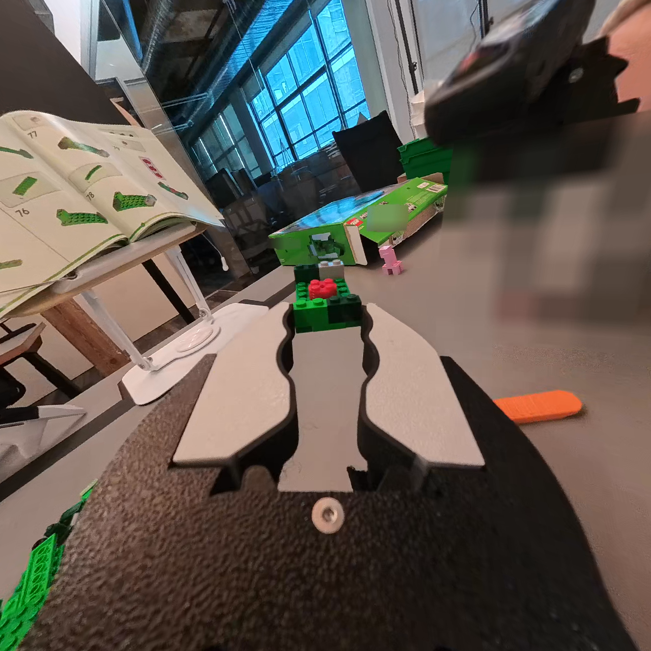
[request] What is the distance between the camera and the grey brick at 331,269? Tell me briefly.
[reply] Roughly 174 mm from the viewpoint.
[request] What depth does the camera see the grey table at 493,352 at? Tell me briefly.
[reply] About 208 mm.
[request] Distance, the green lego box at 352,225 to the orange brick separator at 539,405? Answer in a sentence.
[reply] I get 340 mm.
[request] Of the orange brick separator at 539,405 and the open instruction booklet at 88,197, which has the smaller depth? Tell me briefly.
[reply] Closer: the orange brick separator
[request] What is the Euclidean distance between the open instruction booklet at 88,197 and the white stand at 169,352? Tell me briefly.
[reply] roughly 232 mm
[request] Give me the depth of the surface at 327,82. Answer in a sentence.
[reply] I'd estimate 4137 mm.
